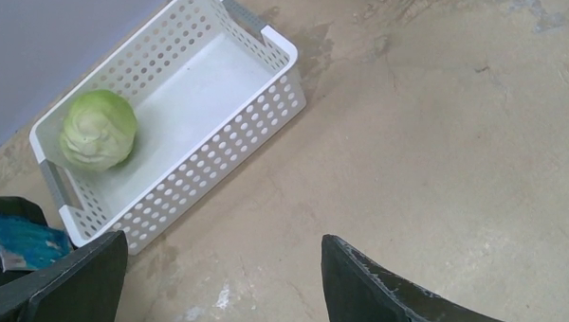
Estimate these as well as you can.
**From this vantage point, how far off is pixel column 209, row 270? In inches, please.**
17 inches

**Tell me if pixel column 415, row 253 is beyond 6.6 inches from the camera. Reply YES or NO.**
YES

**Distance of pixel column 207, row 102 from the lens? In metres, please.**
0.52 metres

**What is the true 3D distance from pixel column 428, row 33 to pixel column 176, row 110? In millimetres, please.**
315 millimetres

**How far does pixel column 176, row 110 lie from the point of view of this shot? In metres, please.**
0.53 metres

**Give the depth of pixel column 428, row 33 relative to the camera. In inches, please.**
19 inches

